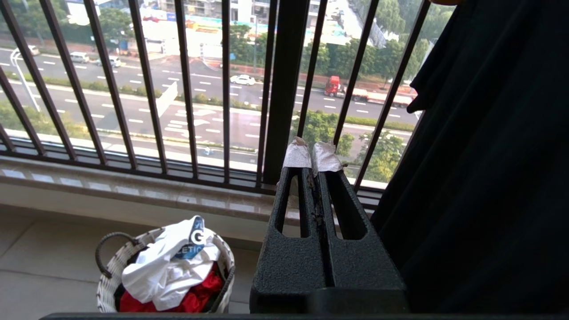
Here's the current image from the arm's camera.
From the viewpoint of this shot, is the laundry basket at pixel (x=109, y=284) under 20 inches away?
No.
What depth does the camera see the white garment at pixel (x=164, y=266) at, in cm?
Around 77 centimetres.
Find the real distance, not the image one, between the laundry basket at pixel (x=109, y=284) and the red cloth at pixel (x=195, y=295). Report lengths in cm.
Around 28 centimetres.
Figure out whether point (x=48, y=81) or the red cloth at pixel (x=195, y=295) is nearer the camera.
The red cloth at pixel (x=195, y=295).
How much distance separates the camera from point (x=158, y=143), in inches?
Around 45 inches.
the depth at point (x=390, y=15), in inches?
Around 30 inches.
